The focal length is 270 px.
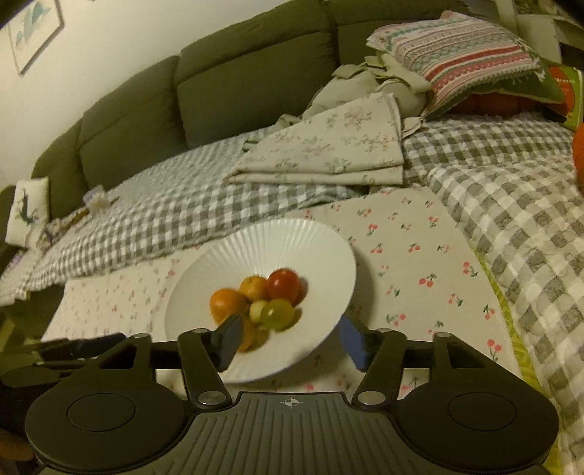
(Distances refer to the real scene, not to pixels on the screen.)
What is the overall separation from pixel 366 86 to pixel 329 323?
0.543 meters

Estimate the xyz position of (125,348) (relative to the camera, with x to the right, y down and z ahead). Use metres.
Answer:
(-0.055, 0.031, 0.073)

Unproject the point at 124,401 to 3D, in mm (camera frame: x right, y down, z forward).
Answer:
(-40, 35, 48)

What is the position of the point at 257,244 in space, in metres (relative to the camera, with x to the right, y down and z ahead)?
(-0.044, -0.011, 0.344)

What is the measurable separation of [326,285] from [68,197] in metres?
1.362

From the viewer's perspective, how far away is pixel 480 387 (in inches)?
2.04

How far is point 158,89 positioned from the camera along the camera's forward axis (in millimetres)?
811

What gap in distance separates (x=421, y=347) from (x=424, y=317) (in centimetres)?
15.1

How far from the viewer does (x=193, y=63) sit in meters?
0.770

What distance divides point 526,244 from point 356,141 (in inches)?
13.28

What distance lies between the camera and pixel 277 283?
26.6cm

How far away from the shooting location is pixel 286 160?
1.381 feet

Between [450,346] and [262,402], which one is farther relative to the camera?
[450,346]

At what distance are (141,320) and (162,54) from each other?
3.813 ft

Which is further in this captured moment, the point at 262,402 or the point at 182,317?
the point at 182,317

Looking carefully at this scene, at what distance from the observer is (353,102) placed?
1.504ft

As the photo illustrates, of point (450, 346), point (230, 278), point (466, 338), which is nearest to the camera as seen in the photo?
point (450, 346)

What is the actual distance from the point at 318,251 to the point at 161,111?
912 millimetres

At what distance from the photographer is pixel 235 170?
17.33 inches

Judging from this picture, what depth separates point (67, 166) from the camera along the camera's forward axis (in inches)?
36.75

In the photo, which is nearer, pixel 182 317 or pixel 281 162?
pixel 182 317

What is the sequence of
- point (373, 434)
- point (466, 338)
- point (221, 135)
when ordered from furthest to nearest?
point (221, 135) → point (466, 338) → point (373, 434)

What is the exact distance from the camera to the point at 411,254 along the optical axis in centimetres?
26.3
